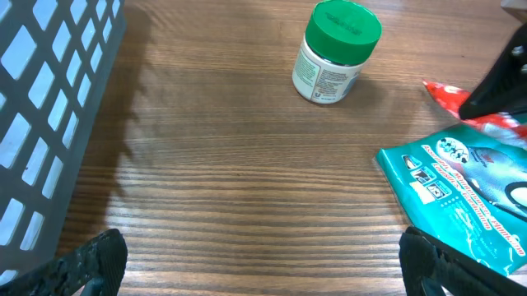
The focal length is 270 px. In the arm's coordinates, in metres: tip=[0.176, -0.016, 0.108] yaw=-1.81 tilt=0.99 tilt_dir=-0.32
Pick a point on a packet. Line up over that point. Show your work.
Packet: at (456, 173)
Spot straight below the gripper: (242, 274)
Gap right in the picture ≈ 0.199 m
Gap up in the picture ≈ 0.090 m
Picture right, in the arm's axes = (cos(yaw), sin(yaw)) = (cos(-1.81), sin(-1.81)) = (-0.237, -0.972)
Picture up, in the arm's axes = (-sin(yaw), cos(yaw)) = (0.972, -0.237)
Move = gap right · picture right + gap up · picture up = 0.199 · (-0.237, -0.972) + 0.090 · (0.972, -0.237) = (0.040, -0.215) m
New position = tip + move = (0.176, -0.016) + (0.040, -0.215) = (0.216, -0.231) m
Length of the move = √(0.040² + (-0.215)²) = 0.219 m
Lined up to begin with (within 0.02 m)? 0.219 ≥ 0.02, so no
